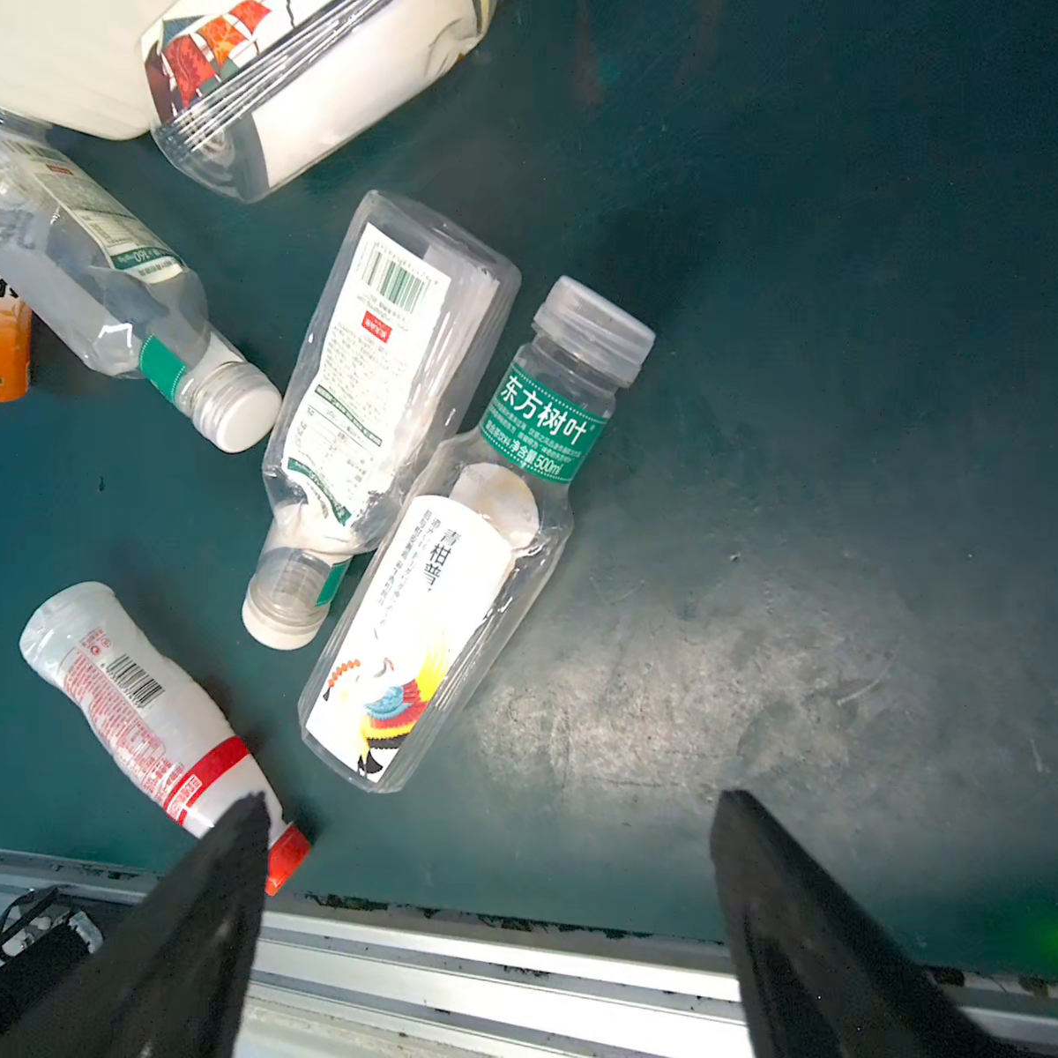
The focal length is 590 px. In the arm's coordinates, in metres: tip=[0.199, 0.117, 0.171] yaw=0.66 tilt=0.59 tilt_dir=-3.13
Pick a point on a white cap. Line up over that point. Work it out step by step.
White cap: at (596, 332)
Going straight down, the gripper lands at: (665, 574)
Offset right in the picture ~ -0.016 m
Offset up in the picture ~ 0.083 m
Picture right, in the arm's axes = (cos(yaw), sin(yaw)) = (cos(0.66), sin(0.66)) = (0.790, 0.613)
Picture up, in the arm's axes = (-sin(yaw), cos(yaw)) = (-0.613, 0.790)
Move = offset right * picture right + offset up * picture up = -0.016 * (0.790, 0.613) + 0.083 * (-0.613, 0.790) = (-0.064, 0.056) m
Target = tip + move = (0.199, 0.117) + (-0.064, 0.056) = (0.135, 0.173) m
Distance to move = sqrt((-0.064)**2 + 0.056**2) = 0.085 m
Already lined up (within 0.02 m)? 0.085 >= 0.02, so no
